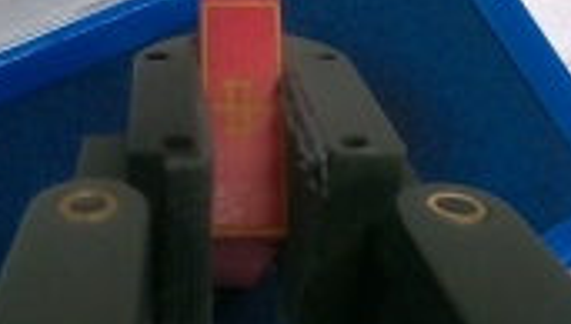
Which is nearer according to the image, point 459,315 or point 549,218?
point 459,315

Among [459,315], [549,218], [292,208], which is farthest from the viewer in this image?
[549,218]

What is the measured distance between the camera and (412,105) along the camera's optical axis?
0.144 meters

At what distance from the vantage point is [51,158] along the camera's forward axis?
121mm

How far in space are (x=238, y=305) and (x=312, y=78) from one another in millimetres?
43

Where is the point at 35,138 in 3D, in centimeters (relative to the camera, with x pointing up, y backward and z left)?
(0.4, -12.1, 4.4)

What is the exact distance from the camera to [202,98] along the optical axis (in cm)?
9.9

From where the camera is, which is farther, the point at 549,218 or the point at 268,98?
the point at 549,218

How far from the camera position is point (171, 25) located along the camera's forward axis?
13.5 cm

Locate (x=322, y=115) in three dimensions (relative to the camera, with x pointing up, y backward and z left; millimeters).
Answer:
(6, -93, -4)

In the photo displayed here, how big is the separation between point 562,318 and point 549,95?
0.305 feet

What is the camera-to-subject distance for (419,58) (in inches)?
5.82

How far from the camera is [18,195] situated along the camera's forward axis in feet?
0.386

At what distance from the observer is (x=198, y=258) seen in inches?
3.41

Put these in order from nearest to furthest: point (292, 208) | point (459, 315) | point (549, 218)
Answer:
point (459, 315) → point (292, 208) → point (549, 218)

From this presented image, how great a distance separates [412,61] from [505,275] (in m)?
0.081

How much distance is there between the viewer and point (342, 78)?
104 mm

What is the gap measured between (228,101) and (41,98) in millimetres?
40

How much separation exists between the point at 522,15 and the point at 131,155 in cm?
10.0

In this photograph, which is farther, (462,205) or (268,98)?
(268,98)

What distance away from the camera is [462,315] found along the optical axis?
0.067 meters

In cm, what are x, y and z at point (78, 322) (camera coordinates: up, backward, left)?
(-1.4, -6.1, 1.8)
